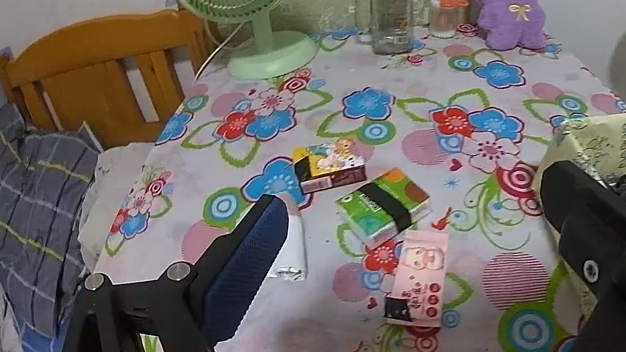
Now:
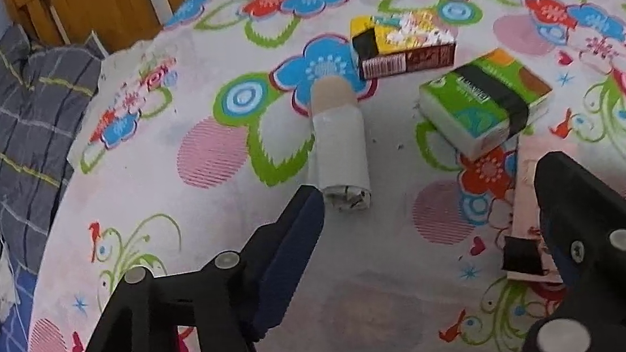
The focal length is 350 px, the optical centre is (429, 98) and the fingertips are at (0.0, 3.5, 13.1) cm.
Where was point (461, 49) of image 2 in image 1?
[373, 166]
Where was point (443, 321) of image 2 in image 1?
[349, 348]
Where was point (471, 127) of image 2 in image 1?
[365, 229]
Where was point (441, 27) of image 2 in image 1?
[355, 153]
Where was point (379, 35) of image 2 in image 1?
[312, 162]
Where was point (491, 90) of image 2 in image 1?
[383, 202]
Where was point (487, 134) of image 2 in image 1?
[377, 233]
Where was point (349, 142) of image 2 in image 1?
[291, 239]
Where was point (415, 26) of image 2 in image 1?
[337, 154]
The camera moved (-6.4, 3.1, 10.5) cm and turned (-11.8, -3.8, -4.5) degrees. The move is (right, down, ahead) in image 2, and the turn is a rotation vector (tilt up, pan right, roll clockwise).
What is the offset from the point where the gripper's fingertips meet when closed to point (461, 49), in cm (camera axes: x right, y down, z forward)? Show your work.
In image 1: (373, 166)
Lens distortion: small
With the camera's turn undone = (373, 166) rotated by (11.8, 3.8, 4.5) degrees = (395, 89)
Disparity in x = 395 - 461 = -66 px
Pixels from centre = 395 - 429 = -34 px
Depth = (focal length × move right - pixels from centre × move ahead) / disparity = (350 × (-6.4) - (-34) × 10.5) / (-66) = (-2240 - (-357)) / (-66) = -1883 / (-66) = 28.5 cm
Right of the camera = (x - centre x) × depth / focal length = (461 - 429) × 28.5 / 350 = 2.6 cm
Down from the camera = (y - centre y) × depth / focal length = (49 - 98) × 28.5 / 350 = -4.0 cm
From the fingertips = (right, down, depth) - fingertips = (2.6, -4.0, 28.5) - (0.0, 3.5, 13.1) = (2.6, -7.5, 15.4) cm
Would closing now pinch that exact spot? no
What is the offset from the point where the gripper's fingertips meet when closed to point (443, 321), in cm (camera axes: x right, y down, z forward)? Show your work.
In image 1: (349, 348)
Lens distortion: too large to triangulate
Depth ≈ 13.7 cm
Right of the camera ≈ 0.6 cm
Down from the camera ≈ 10.2 cm
From the fingertips = (right, down, depth) - fingertips = (0.6, 10.2, 13.7) - (0.0, 3.5, 13.1) = (0.6, 6.7, 0.6) cm
Would closing now pinch that exact spot? no
